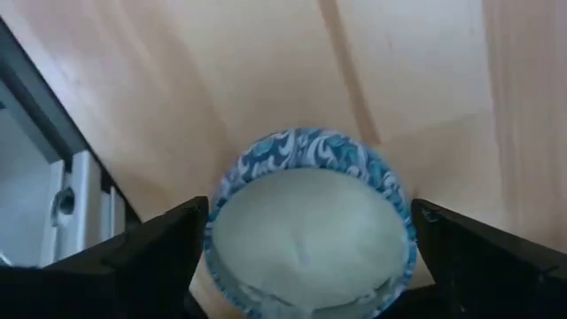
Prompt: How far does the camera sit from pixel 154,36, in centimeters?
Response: Close to 8.9cm.

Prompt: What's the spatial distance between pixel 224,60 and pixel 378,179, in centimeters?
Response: That's roughly 6.1cm.

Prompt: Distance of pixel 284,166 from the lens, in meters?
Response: Depth: 0.085m.

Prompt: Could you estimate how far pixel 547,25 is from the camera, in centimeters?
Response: Maybe 8.2cm.

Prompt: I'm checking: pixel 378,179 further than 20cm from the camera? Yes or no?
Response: No

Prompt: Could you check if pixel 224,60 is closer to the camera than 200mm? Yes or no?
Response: Yes

